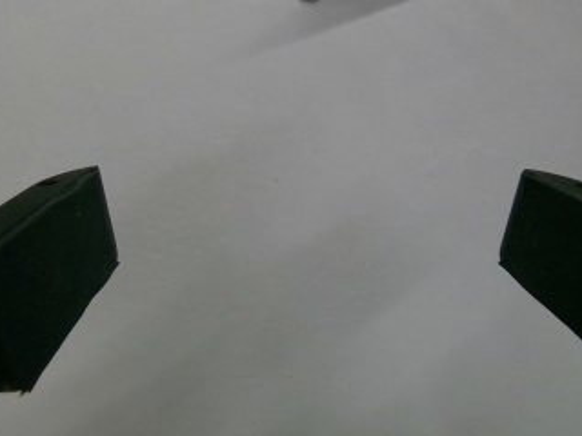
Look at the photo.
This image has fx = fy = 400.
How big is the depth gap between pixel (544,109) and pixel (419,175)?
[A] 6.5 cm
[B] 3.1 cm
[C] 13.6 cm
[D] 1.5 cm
B

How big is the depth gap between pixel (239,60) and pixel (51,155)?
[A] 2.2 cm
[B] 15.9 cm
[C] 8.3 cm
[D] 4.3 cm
D

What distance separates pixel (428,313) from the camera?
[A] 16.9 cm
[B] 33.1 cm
A

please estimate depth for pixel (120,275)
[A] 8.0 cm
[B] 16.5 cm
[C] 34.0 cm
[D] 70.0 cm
B

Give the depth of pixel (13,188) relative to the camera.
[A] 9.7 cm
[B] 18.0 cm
B

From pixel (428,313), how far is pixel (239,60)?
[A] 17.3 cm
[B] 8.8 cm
A

